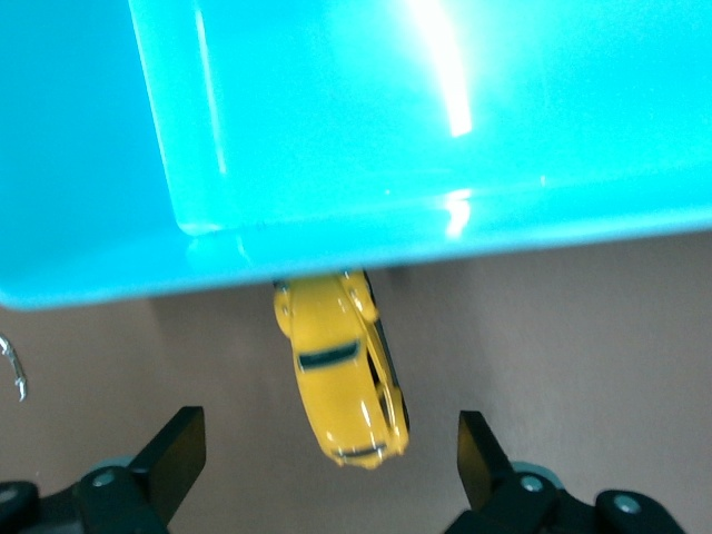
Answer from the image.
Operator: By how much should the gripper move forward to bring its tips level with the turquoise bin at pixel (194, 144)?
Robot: It's 2.4 inches.
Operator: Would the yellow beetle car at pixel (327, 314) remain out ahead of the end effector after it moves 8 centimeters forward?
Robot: nope
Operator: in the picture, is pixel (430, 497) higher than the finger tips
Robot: Nope.
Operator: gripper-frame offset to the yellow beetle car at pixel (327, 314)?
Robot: You'd move 0.2 inches to the left, 1.5 inches up and 1.6 inches forward.
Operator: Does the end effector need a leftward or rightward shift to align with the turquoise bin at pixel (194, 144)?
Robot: Confirmed: left.
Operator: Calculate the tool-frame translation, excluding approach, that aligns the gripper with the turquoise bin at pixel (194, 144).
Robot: To line the gripper up with the turquoise bin at pixel (194, 144) in its own frame, it should move 2.9 inches to the left and 4.8 inches up.
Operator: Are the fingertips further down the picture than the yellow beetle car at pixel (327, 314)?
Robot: Yep.
